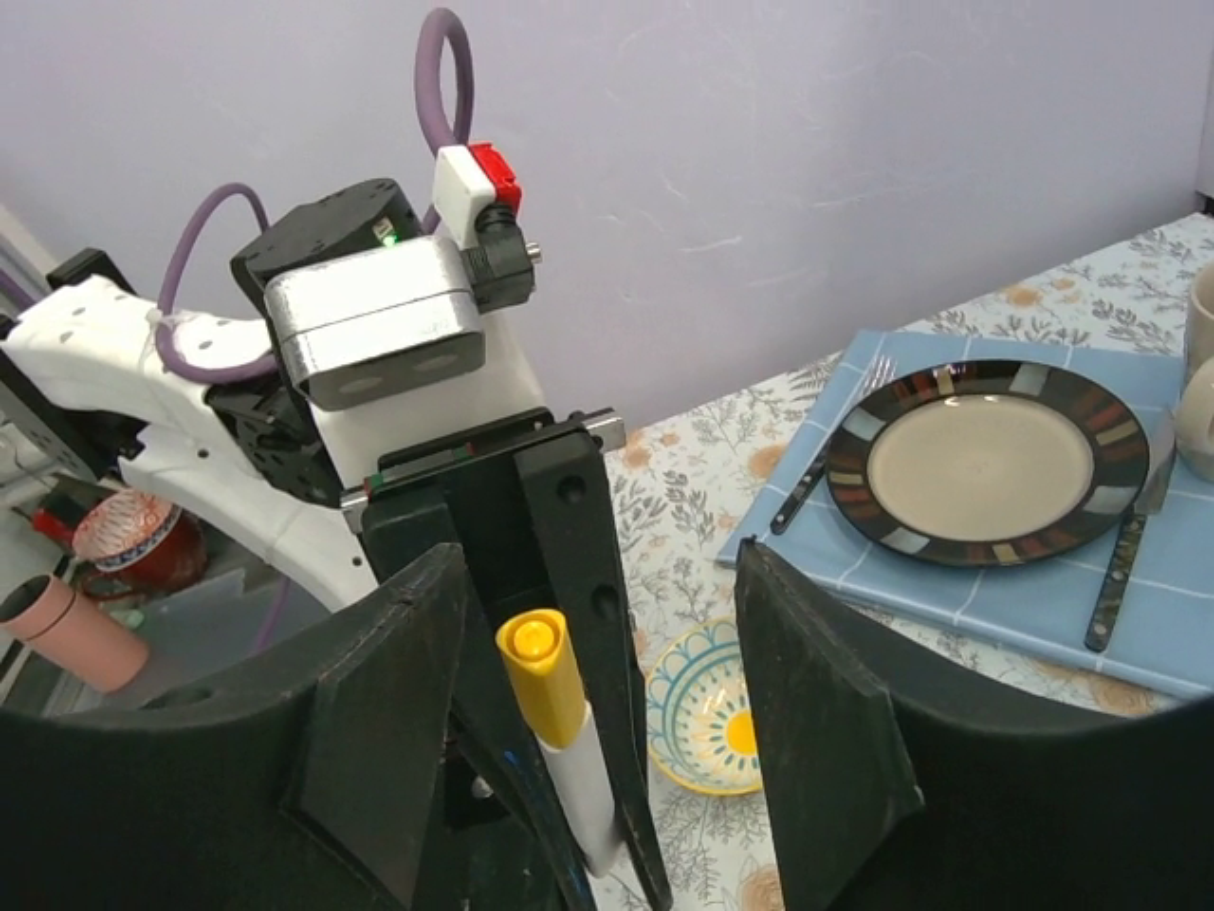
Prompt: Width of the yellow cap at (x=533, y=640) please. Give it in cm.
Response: Approximately 1.2 centimeters.

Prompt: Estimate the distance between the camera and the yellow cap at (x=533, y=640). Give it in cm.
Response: Approximately 12.7 centimeters.

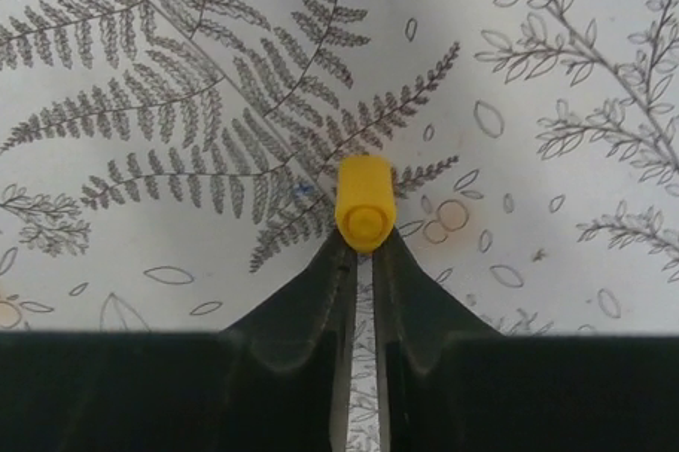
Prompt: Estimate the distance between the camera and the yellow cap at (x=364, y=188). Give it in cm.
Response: Approximately 13.2 centimeters.

